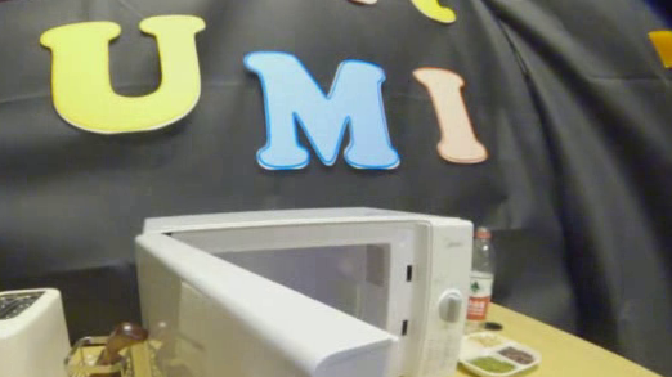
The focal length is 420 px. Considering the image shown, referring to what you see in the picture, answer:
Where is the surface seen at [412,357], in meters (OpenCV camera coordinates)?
(0.128, 0.257, 0.549)

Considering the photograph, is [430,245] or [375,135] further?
[375,135]

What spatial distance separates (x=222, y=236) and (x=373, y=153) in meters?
0.633

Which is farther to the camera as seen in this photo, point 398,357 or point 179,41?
point 179,41

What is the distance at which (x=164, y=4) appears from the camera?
831 mm

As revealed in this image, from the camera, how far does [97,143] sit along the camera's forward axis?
0.687 meters

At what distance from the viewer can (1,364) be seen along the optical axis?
11.31 inches

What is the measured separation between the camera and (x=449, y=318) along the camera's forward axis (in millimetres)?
555

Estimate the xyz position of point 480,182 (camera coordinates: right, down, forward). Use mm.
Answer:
(430, -47, 1159)

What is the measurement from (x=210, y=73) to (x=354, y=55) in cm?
38.7

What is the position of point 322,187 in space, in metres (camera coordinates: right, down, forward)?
(-0.030, -0.003, 0.926)

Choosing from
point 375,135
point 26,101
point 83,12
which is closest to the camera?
point 26,101

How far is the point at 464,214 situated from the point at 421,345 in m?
0.634

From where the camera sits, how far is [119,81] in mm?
747

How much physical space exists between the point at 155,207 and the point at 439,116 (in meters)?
0.805

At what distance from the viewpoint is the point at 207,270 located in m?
0.224

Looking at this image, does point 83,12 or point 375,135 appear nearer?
point 83,12

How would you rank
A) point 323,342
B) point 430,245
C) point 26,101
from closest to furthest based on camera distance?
point 323,342 < point 430,245 < point 26,101

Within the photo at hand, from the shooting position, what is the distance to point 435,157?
1.094 meters

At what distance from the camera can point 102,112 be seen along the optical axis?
70.6cm

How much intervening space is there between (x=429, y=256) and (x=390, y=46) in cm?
77.5

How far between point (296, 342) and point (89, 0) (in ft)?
3.230

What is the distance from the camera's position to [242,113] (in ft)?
2.796
